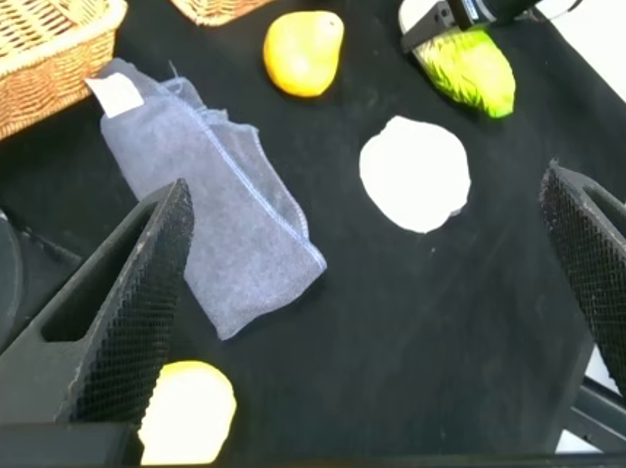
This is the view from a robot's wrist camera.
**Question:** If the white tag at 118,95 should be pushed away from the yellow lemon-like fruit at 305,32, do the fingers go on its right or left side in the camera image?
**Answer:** right

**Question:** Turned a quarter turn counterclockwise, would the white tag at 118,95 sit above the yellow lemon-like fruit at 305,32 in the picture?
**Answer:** no

